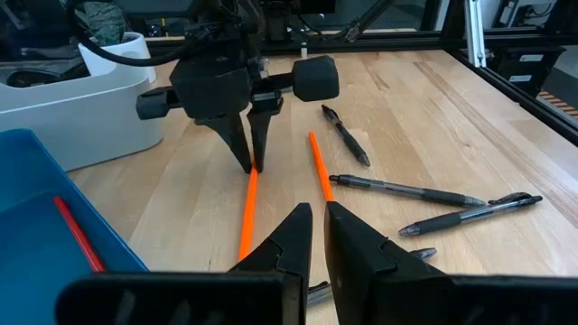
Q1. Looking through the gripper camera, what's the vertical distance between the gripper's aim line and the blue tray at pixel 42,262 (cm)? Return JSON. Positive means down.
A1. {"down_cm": 9.4}

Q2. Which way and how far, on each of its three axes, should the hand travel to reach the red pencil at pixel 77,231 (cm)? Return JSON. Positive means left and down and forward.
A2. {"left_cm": 19.0, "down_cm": 8.0, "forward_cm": 11.2}

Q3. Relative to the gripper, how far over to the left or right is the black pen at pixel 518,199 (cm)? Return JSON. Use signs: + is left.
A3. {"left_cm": -19.1}

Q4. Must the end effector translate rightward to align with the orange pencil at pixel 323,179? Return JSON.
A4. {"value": true}

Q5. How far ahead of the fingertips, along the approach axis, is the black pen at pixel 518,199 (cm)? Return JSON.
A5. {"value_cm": 13.5}

